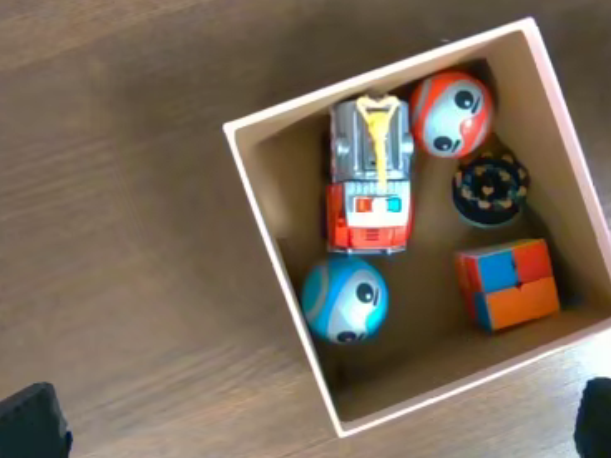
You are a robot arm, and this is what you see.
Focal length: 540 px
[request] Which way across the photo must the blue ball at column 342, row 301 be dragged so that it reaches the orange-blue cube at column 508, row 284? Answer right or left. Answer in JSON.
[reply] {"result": "right"}
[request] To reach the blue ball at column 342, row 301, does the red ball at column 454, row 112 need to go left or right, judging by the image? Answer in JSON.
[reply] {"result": "left"}
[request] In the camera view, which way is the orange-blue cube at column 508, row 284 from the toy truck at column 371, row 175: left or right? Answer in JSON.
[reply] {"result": "right"}
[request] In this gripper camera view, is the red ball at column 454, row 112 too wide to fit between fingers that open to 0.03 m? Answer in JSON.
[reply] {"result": true}
